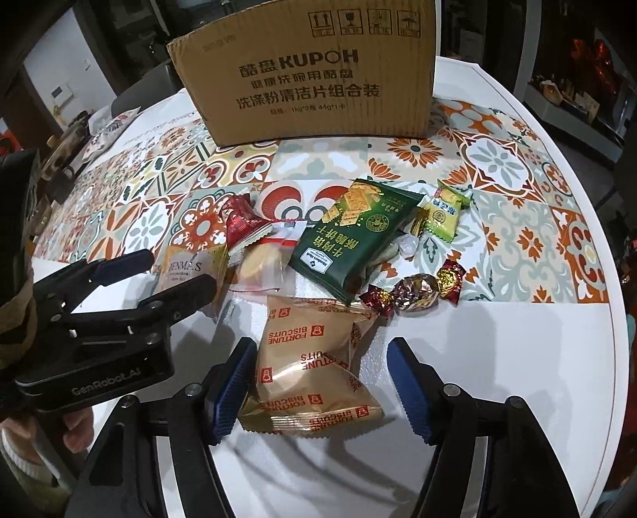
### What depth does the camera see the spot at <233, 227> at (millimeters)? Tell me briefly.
160 mm from the camera.

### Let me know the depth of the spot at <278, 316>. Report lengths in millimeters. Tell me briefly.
124 mm.

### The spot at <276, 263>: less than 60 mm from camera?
nope

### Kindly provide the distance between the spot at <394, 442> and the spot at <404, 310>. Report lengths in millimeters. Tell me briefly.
The distance is about 78 mm.

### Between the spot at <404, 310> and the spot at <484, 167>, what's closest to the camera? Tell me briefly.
The spot at <404, 310> is nearer.

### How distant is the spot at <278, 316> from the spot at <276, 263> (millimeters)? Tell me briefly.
Best guess: 38 mm.

